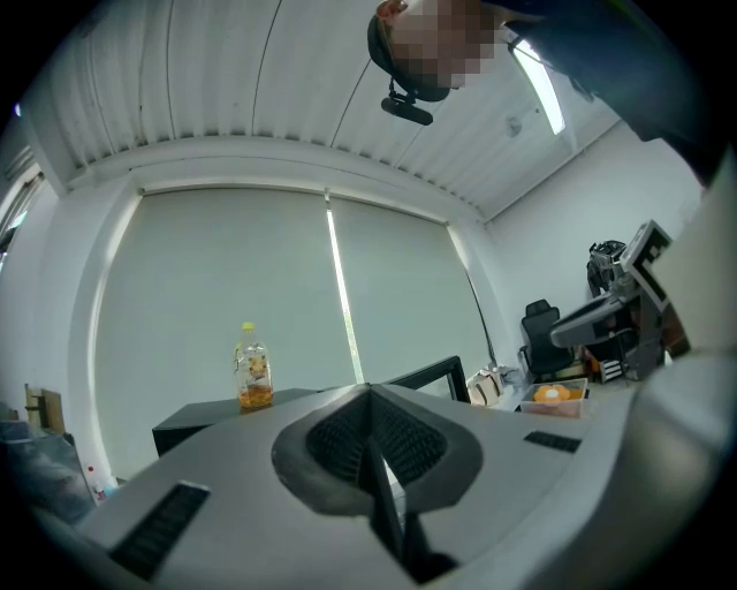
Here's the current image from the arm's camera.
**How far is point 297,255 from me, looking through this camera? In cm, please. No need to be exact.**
117 cm.

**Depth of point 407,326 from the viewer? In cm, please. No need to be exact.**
136 cm.

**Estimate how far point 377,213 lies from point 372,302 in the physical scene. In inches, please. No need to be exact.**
40 in.

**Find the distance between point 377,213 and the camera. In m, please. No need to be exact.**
1.71 m.

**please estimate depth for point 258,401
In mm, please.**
317 mm.

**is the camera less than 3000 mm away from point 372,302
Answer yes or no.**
Yes.

